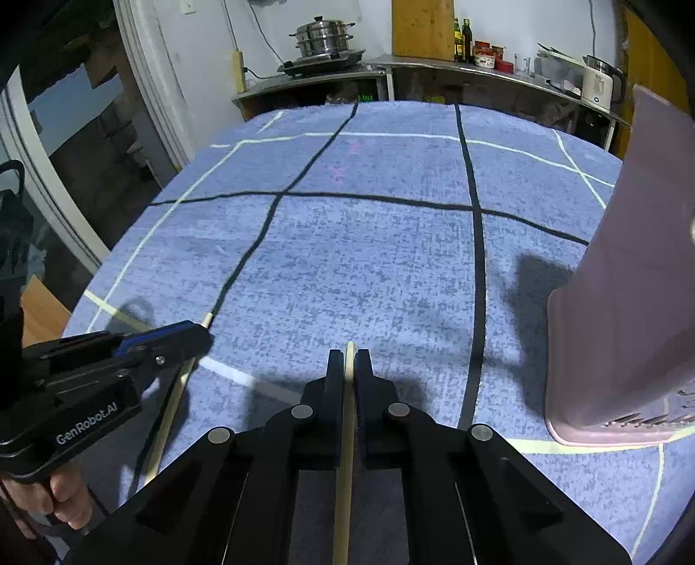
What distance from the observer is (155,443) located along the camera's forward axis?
0.11m

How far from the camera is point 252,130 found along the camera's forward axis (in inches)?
15.17

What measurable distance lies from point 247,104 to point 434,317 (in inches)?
54.92

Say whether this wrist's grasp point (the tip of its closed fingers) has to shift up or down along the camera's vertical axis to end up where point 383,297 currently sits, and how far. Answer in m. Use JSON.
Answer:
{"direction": "up", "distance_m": 0.034}

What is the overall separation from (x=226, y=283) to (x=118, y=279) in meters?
0.16

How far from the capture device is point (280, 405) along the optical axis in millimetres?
125

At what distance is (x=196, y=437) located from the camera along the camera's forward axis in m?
0.12

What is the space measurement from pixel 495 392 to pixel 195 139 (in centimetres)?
130.0

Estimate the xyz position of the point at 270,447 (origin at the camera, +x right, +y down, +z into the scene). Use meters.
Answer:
(-0.020, 0.042, 0.063)

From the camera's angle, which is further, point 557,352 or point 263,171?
point 263,171

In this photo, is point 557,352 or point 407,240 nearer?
point 557,352

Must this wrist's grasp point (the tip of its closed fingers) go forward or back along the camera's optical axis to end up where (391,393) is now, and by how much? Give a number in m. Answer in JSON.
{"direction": "back", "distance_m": 0.040}

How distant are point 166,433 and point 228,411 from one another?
50 mm

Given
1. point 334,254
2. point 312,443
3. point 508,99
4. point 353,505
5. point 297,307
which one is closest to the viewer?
point 312,443

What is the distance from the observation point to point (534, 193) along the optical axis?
188 mm

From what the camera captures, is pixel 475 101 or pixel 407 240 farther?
pixel 475 101

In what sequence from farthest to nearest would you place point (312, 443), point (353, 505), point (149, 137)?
point (149, 137)
point (353, 505)
point (312, 443)

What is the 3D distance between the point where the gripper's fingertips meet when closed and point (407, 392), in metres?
0.03

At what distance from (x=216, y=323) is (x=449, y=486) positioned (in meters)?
0.16

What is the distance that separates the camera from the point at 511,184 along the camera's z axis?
197 millimetres

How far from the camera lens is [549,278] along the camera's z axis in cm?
13.8

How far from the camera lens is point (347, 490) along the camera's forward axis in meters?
0.09

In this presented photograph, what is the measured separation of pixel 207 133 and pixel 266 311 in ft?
3.94

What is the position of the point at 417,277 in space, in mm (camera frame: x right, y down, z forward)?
(43, -9, 156)

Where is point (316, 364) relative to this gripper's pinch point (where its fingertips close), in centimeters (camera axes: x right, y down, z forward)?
(-1.6, 0.1, 0.6)

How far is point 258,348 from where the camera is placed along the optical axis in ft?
0.48

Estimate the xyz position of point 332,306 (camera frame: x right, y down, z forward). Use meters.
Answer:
(-0.007, 0.008, 0.154)
